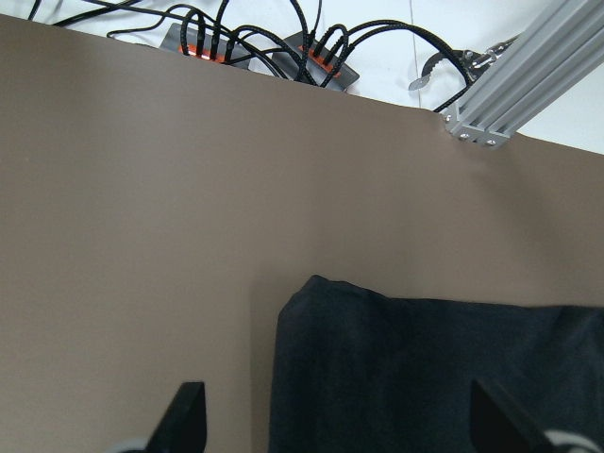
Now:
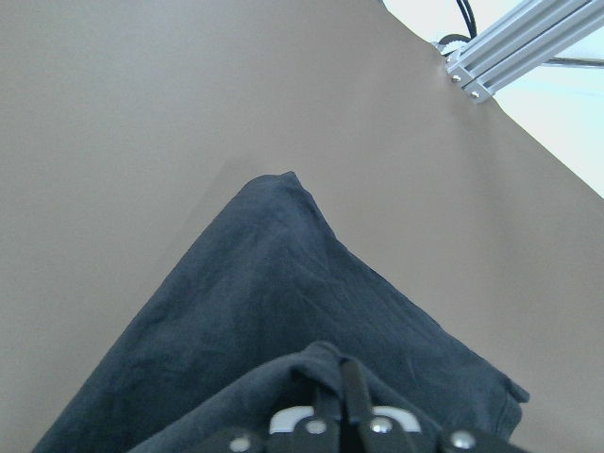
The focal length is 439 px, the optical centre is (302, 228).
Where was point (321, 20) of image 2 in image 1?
[293, 151]
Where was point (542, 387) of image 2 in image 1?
out of view
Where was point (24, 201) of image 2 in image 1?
out of view
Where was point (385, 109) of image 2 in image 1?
[402, 219]
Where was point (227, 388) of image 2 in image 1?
out of view
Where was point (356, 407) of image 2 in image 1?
on the gripper
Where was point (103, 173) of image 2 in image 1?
out of view
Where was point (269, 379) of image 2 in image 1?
out of view
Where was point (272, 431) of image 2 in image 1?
out of view
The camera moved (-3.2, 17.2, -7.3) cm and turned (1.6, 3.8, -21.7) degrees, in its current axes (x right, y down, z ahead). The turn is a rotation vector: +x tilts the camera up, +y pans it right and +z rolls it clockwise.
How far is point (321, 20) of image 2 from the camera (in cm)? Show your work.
Match in image 1: (293, 151)
Lens distortion: small
Without the rotation = (293, 151) rotated by (-1.6, -3.8, 21.7) degrees = (291, 160)
Parallax in y = 160 − 20 = 140 px
Pixels from centre = 160 − 228 = -68 px
Depth = (focal length × move down − pixels from centre × move ahead) / parallax = (439 × 17.2 − (-68) × (-7.3)) / 140 = (7550.8 − 496.4) / 140 = 7054.4 / 140 = 50.4 cm
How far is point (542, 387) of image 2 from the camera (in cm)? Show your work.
Match in image 1: out of view, so can't triangulate
Estimated depth ≈ 45.8 cm
